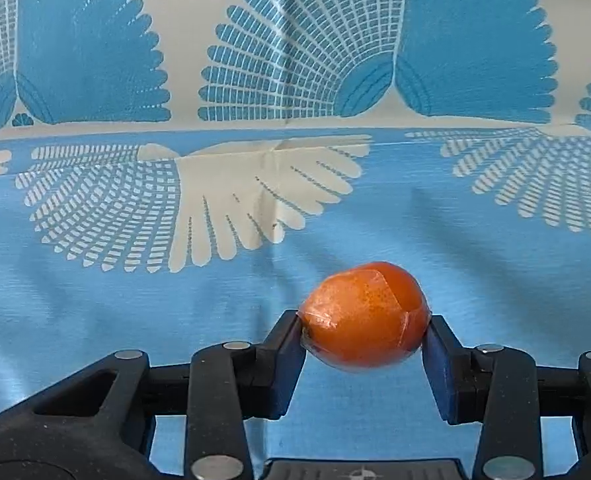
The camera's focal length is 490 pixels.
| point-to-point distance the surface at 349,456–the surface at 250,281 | 10.6 cm |
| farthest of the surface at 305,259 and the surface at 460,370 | The surface at 305,259 |
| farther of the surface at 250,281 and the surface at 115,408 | The surface at 250,281 |
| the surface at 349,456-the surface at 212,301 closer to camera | The surface at 349,456 |
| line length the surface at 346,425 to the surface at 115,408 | 13.0 cm |
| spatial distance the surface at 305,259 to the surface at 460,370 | 16.8 cm |
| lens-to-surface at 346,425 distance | 18.7 cm |
